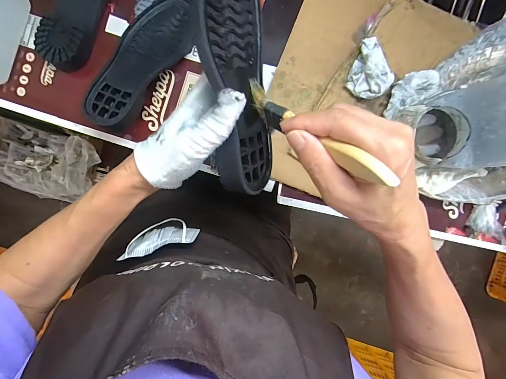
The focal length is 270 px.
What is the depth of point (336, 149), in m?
0.19
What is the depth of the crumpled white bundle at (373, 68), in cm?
35.2
